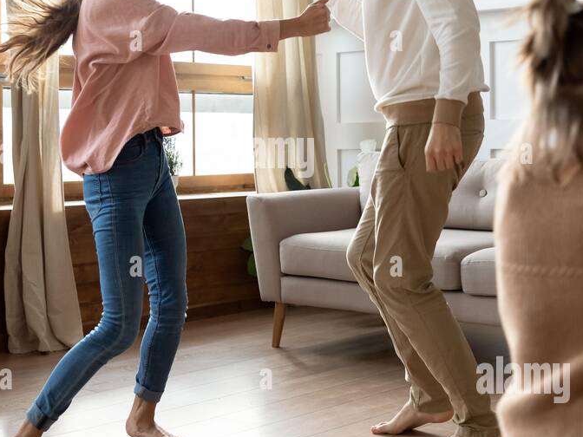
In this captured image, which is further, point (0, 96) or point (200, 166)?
point (200, 166)

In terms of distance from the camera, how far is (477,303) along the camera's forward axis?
3439 millimetres

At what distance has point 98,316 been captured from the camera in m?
4.34

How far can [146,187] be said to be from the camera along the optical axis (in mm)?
2413

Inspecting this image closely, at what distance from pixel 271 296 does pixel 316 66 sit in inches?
73.1

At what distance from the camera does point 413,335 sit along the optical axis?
253 centimetres

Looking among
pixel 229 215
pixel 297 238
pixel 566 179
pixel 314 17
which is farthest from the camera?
pixel 229 215

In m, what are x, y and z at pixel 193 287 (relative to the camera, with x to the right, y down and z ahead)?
(-0.45, 0.32, 4.75)

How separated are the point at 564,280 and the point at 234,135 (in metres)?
4.42

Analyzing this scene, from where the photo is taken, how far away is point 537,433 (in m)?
1.08

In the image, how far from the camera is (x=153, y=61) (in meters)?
2.43

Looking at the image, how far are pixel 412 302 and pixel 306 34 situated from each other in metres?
0.69

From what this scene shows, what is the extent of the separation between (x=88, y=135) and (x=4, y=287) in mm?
1787

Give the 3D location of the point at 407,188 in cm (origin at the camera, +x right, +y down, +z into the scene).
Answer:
(28, -7, 246)

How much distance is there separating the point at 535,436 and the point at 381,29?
5.22 feet

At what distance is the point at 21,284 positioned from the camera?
4.07 m

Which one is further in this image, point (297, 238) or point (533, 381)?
point (297, 238)

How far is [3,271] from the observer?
4.07 m

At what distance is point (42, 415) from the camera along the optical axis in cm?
241

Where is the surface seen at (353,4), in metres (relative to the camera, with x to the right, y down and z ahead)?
(0.17, -0.58, 2.81)

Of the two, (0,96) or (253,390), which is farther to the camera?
(0,96)

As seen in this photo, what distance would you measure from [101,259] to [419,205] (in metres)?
0.76

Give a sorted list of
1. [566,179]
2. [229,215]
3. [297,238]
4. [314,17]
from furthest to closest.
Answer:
[229,215], [297,238], [314,17], [566,179]
